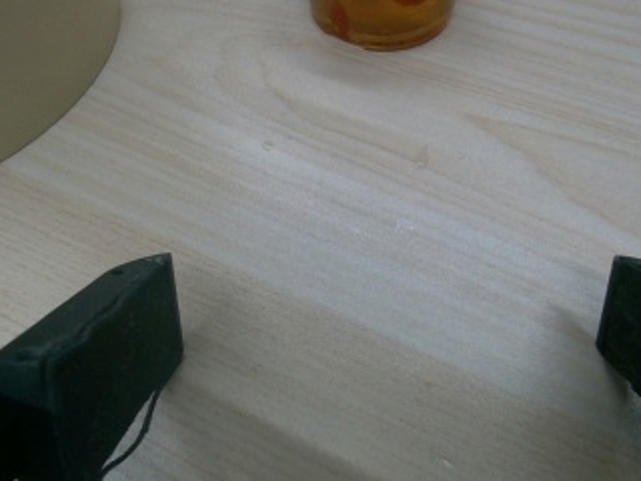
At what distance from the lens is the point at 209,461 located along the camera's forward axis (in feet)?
0.292

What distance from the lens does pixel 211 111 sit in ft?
0.434

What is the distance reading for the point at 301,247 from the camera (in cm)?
11.0

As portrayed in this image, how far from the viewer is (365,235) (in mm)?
110

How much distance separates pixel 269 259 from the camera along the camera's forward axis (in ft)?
0.357

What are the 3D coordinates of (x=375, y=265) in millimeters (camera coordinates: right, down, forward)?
(14, 6, 106)

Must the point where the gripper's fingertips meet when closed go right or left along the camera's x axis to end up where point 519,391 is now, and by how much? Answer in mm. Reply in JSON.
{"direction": "right", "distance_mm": 27}

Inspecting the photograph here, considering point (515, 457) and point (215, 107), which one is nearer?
point (515, 457)

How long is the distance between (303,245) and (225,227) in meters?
0.021

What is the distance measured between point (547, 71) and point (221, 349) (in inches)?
4.97

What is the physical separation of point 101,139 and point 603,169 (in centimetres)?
14.3

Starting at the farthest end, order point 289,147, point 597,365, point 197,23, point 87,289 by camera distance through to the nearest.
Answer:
point 197,23 → point 289,147 → point 597,365 → point 87,289

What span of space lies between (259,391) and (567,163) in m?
0.100

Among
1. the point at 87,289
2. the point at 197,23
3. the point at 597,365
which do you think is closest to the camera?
the point at 87,289

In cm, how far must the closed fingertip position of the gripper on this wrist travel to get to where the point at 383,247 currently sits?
0.6

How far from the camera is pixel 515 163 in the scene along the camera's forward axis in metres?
0.117

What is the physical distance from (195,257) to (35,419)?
0.190 ft

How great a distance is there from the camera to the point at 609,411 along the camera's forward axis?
0.087 metres

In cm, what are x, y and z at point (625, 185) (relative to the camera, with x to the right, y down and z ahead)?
(8.2, -1.5, 11.2)

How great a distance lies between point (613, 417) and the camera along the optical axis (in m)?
0.087

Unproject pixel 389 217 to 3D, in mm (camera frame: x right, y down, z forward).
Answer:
(18, -6, 112)

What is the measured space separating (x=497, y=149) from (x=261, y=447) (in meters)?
0.097

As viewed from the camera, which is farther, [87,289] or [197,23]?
[197,23]

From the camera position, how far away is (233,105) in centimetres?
13.3

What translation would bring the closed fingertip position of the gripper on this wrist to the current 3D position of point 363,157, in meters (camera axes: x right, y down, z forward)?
(-0.004, -0.030, 0.010)

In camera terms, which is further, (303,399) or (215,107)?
(215,107)

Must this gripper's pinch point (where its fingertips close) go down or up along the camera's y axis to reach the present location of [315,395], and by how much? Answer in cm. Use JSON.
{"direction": "down", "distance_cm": 2.7}
